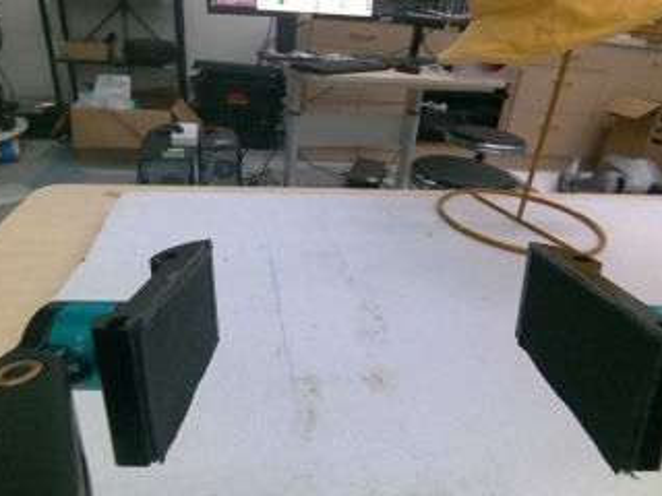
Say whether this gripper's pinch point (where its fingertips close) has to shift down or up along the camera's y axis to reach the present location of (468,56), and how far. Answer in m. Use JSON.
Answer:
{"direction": "up", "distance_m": 0.155}

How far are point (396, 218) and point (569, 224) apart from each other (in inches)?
7.24

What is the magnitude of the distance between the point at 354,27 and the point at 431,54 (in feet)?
1.913

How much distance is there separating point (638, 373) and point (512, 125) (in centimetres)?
311.0

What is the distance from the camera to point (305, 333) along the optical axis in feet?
0.866

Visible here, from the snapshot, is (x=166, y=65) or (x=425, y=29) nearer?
(x=425, y=29)

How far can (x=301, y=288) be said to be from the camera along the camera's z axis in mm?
307

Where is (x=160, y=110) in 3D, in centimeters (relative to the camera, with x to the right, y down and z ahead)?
(-86.9, -70.0, 226.6)

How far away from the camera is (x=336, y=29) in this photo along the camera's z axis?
2.386 metres

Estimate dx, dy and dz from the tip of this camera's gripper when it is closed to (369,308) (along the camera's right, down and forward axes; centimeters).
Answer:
(1.7, 3.2, 17.9)

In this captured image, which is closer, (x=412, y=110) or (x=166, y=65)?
(x=412, y=110)

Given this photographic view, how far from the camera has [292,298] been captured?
0.967 feet

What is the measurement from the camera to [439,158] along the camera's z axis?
4.878ft

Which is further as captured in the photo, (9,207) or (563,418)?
(9,207)

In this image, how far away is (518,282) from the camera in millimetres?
341

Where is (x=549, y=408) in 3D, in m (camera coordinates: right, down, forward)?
(0.111, 0.082, 0.229)

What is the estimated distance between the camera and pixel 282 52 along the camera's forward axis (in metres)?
1.725

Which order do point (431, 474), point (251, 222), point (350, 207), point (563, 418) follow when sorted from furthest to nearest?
point (350, 207) → point (251, 222) → point (563, 418) → point (431, 474)

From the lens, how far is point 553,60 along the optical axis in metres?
2.722

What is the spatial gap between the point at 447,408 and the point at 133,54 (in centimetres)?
283.5

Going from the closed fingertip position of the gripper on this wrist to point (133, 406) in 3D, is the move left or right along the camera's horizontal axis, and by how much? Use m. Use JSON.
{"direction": "left", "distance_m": 0.038}

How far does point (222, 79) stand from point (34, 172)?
3.679 feet

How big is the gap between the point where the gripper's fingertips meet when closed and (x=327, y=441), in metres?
0.116

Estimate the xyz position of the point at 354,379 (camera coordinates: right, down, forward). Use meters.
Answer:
(0.012, 0.068, 0.234)

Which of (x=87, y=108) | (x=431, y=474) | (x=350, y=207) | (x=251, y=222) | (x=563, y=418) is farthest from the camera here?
(x=87, y=108)

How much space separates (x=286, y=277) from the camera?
316mm

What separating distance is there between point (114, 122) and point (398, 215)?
2.227 metres
